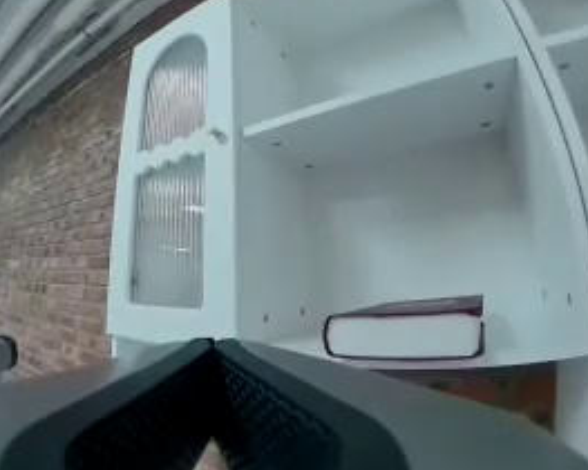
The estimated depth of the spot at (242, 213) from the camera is 47.4 cm.
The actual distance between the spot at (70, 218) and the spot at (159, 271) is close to 104.7 cm.
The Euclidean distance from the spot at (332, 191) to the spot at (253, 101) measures 24.0 cm.
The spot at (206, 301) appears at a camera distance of 46.1 cm.
